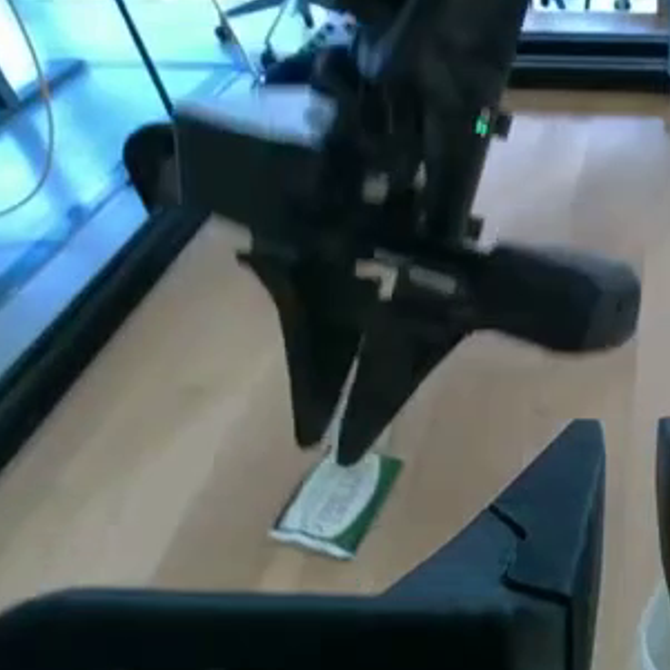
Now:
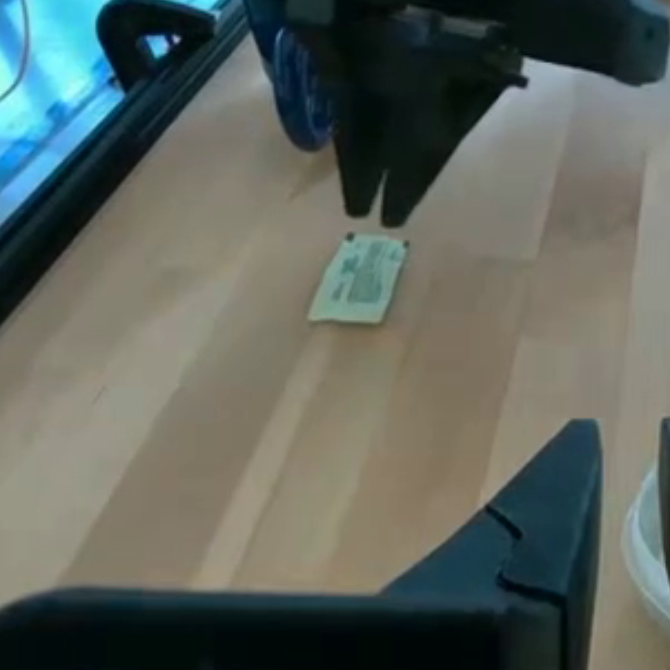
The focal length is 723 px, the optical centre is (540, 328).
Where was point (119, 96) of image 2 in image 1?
[140, 212]
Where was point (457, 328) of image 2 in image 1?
[465, 439]
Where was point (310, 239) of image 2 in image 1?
hidden
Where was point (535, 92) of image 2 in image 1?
[535, 202]
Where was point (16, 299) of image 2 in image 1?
[39, 419]
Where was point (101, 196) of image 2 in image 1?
[123, 315]
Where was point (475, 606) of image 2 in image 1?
on the gripper
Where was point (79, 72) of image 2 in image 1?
[98, 174]
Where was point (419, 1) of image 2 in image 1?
moved
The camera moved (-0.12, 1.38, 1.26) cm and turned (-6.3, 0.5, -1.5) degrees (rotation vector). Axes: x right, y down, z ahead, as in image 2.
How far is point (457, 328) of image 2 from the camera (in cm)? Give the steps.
Same point in image 1: (465, 439)
Lens distortion: small
Corrected for the turn = (465, 439) rotated by (6.3, -0.5, 1.5) degrees = (458, 357)
Disparity in y = 357 - 328 = 29 px
Pixels from centre = 357 - 328 = 29 px
Depth = (focal length * move down - pixels from centre * move ahead) / disparity = (723 * 1.38 - 29 * 1.26) / 29 = (997.74 - 36.54) / 29 = 961.2 / 29 = 33.1 cm
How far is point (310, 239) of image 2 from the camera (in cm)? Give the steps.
Same point in image 1: hidden, so can't triangulate
Depth ~ 37.1 cm
